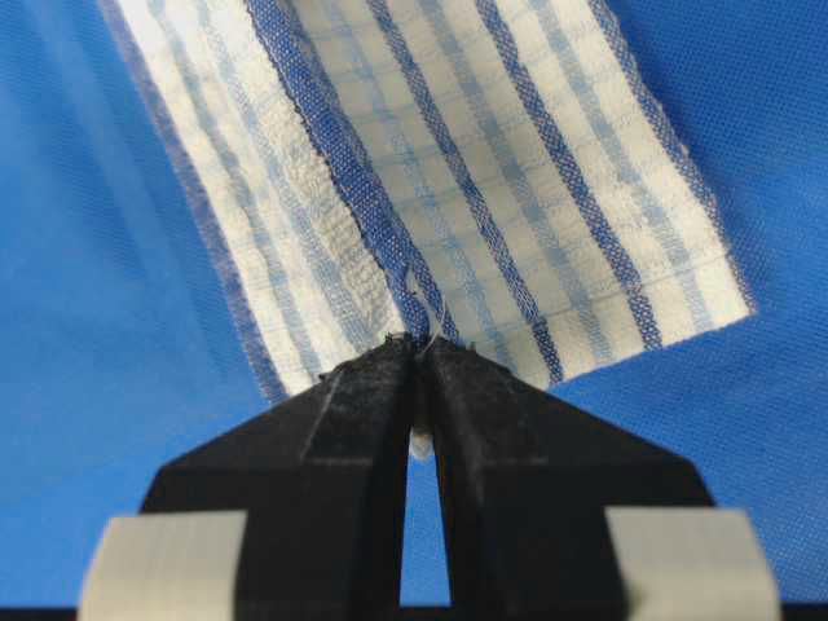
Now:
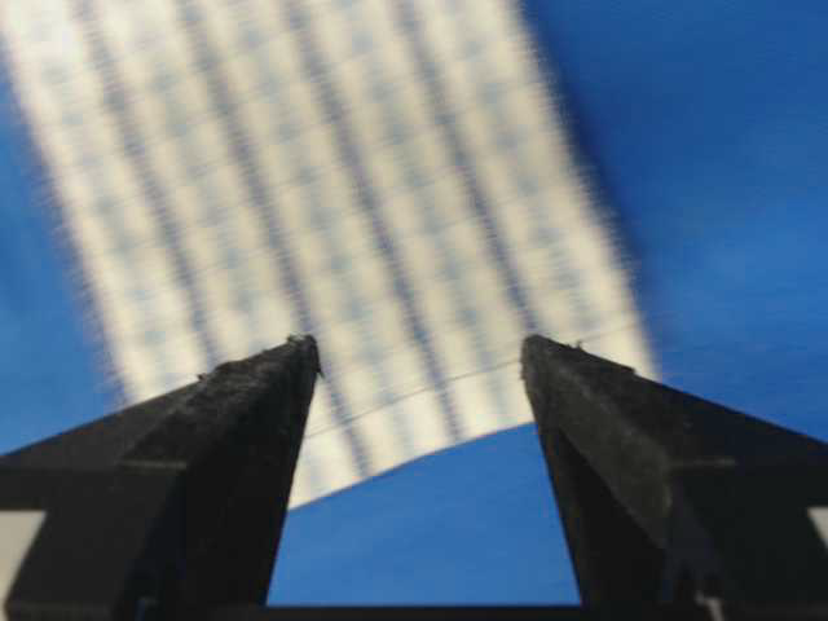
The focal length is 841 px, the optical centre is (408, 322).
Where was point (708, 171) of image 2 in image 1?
[795, 106]
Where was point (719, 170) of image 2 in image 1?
[808, 104]
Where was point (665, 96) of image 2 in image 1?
[749, 32]
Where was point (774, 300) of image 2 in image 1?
out of view
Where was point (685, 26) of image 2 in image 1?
out of view
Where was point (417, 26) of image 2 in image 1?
out of view
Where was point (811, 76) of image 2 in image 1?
out of view
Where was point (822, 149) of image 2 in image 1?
out of view
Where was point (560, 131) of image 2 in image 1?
[641, 73]
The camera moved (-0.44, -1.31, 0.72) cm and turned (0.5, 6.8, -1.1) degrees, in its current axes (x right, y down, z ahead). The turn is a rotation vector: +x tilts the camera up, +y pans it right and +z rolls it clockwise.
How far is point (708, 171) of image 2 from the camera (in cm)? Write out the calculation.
Same point in image 1: (795, 106)
Lens distortion: small
Without the rotation = (795, 106) rotated by (-0.5, -6.8, 1.1) degrees = (683, 130)
Parallax in y = 130 - 171 = -41 px
Pixels from centre = 130 - 322 = -192 px
Depth = (focal length * move down - pixels from centre * move ahead) / parallax = (841 * (-1.31) - (-192) * 0.72) / (-41) = (-1101.71 - (-138.24)) / (-41) = -963.47 / (-41) = 23.5 cm
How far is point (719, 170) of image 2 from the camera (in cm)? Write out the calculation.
Same point in image 1: (808, 104)
Lens distortion: small
Without the rotation = (808, 104) rotated by (-0.5, -6.8, 1.1) degrees = (695, 128)
Parallax in y = 128 - 170 = -42 px
Pixels from centre = 128 - 322 = -194 px
Depth = (focal length * move down - pixels from centre * move ahead) / parallax = (841 * (-1.31) - (-194) * 0.72) / (-42) = (-1101.71 - (-139.68)) / (-42) = -962.03 / (-42) = 22.9 cm
